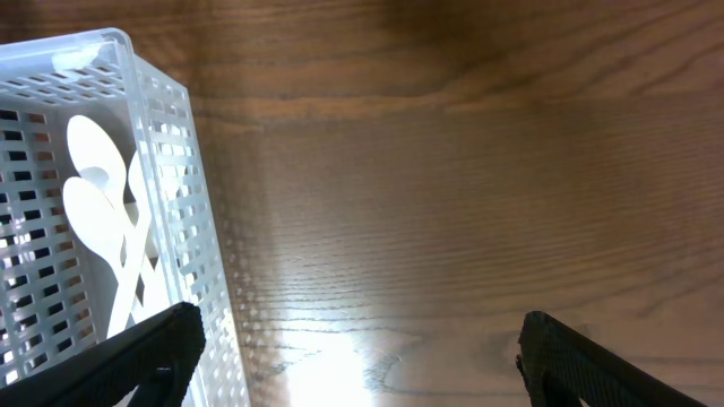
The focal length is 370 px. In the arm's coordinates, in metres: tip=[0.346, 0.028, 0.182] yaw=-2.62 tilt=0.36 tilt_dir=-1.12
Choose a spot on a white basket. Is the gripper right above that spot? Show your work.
White basket: pixel (76, 74)
Going straight down, the gripper lands at: (353, 230)
Error right in the picture ≈ -0.167 m
Error up in the picture ≈ 0.102 m
Picture right, in the arm's axes = (cos(yaw), sin(yaw)) = (cos(-2.62), sin(-2.62)) = (-0.867, -0.498)
Picture up, in the arm's axes = (-sin(yaw), cos(yaw)) = (0.498, -0.867)
Move = error right · picture right + error up · picture up = -0.167 · (-0.867, -0.498) + 0.102 · (0.498, -0.867) = (0.196, -0.005) m
Target = tip + move = (0.346, 0.028) + (0.196, -0.005) = (0.542, 0.023) m
Length of the move = √(0.196² + (-0.005)²) = 0.196 m
Lined up (within 0.02 m)? 0.196 ≥ 0.02, so no
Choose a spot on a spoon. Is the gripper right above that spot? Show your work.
Spoon: pixel (88, 210)
Going straight down, the gripper lands at: (353, 230)
Error right in the picture ≈ -0.197 m
Error up in the picture ≈ 0.015 m
Picture right, in the arm's axes = (cos(yaw), sin(yaw)) = (cos(-2.62), sin(-2.62)) = (-0.867, -0.498)
Picture up, in the arm's axes = (-sin(yaw), cos(yaw)) = (0.498, -0.867)
Move = error right · picture right + error up · picture up = -0.197 · (-0.867, -0.498) + 0.015 · (0.498, -0.867) = (0.178, 0.085) m
Target = tip + move = (0.346, 0.028) + (0.178, 0.085) = (0.524, 0.113) m
Length of the move = √(0.178² + 0.085²) = 0.197 m
Lined up (within 0.02 m)? 0.197 ≥ 0.02, so no
